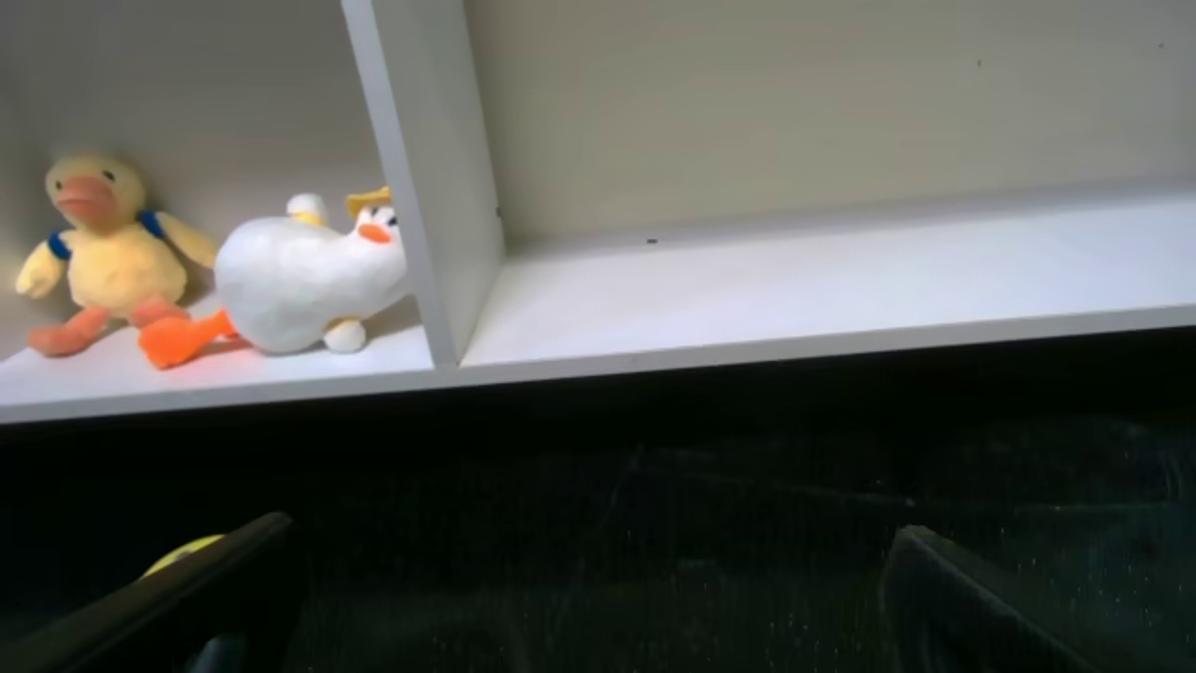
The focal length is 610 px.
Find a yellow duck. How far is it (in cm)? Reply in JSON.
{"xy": [126, 277], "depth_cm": 39.9}
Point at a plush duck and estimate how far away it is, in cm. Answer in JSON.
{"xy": [309, 279], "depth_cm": 31.9}
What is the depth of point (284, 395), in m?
0.326
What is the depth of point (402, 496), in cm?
36.8
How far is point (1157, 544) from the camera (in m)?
0.277
